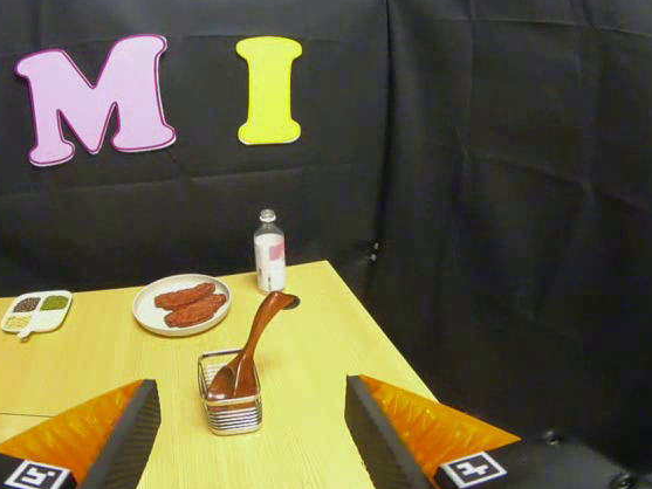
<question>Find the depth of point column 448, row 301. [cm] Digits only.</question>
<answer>96.6</answer>
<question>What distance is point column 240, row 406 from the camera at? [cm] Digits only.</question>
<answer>39.7</answer>
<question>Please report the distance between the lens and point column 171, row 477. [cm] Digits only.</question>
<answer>33.5</answer>
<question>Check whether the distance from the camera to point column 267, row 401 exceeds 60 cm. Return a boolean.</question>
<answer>False</answer>
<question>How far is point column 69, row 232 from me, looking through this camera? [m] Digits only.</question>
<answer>0.736</answer>
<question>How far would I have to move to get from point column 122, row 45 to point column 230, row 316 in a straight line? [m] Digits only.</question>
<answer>0.699</answer>
